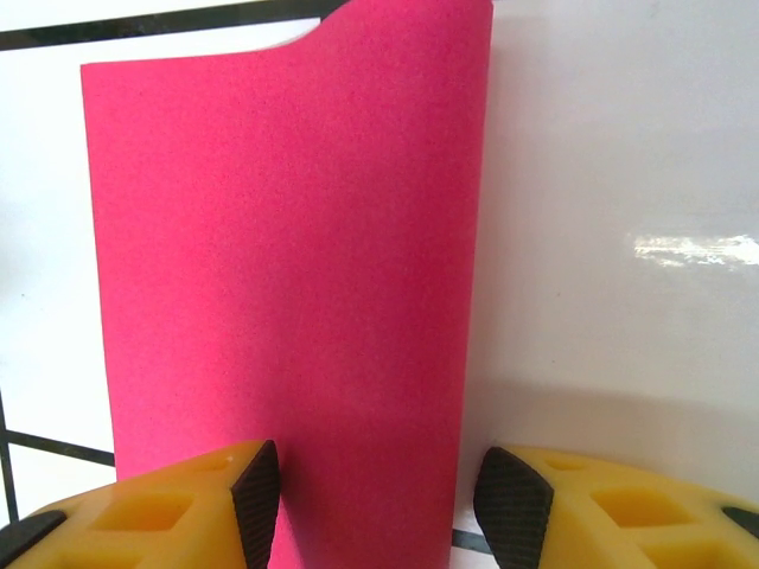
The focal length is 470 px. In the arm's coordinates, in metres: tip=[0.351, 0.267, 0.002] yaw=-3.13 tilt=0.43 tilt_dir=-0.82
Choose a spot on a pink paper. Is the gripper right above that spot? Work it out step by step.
Pink paper: at (286, 190)
Spot straight below the gripper: (389, 462)
Offset right in the picture ≈ -0.013 m
Offset up in the picture ≈ 0.053 m
Picture right, in the arm's axes = (cos(yaw), sin(yaw)) = (cos(-3.13), sin(-3.13)) = (-1.000, -0.012)
Picture up, in the arm's axes = (-sin(yaw), cos(yaw)) = (0.012, -1.000)
Move = offset right × picture right + offset up × picture up = -0.013 × (-1.000, -0.012) + 0.053 × (0.012, -1.000) = (0.014, -0.053) m
New position = tip + move = (0.351, 0.267) + (0.014, -0.053) = (0.365, 0.214) m
Distance to move = √(0.014² + (-0.053)²) = 0.055 m
Lined up (within 0.02 m)? 0.055 ≥ 0.02, so no
